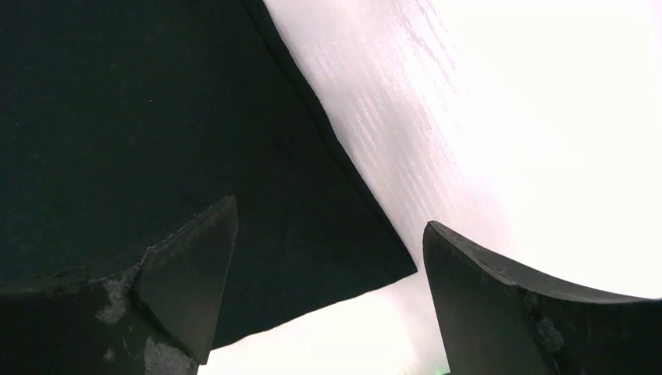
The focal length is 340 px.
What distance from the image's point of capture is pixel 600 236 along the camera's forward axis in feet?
0.620

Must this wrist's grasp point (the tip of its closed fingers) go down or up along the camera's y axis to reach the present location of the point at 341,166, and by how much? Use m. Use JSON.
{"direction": "up", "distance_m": 0.028}

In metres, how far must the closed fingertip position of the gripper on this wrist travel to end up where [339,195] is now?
0.047

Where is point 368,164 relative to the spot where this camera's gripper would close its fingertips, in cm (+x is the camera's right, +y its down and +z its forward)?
(2.3, -2.9, 3.8)

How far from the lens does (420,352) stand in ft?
0.749

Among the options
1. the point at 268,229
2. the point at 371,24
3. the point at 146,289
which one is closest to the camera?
the point at 146,289

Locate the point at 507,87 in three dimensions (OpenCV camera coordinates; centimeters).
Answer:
(8.7, -5.0, 16.8)

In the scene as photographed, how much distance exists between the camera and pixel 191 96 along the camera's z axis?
0.593 feet

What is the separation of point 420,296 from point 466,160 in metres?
0.090

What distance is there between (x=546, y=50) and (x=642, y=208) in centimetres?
10.3

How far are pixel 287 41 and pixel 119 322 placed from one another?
0.470ft

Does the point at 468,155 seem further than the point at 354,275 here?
No

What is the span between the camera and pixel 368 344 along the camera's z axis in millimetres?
230

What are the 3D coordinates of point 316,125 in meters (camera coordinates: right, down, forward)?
(-0.009, -0.033, 0.183)

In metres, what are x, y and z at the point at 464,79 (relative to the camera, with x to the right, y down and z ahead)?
(0.066, -0.053, 0.168)

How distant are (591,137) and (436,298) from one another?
12.4cm

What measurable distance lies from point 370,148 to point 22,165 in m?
0.211

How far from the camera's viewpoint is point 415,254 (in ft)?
0.666

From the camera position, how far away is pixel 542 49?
0.528 feet

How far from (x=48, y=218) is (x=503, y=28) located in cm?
28.8

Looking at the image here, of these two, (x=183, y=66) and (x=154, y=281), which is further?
(x=183, y=66)

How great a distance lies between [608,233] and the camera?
188 mm

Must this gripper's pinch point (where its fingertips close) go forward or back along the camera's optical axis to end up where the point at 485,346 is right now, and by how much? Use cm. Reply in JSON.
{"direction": "back", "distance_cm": 6.1}

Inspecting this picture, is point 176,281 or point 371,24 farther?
point 371,24

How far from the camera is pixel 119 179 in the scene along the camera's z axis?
0.664 ft

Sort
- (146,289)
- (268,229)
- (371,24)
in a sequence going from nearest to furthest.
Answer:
(146,289) < (371,24) < (268,229)

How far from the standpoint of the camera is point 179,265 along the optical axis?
97 mm
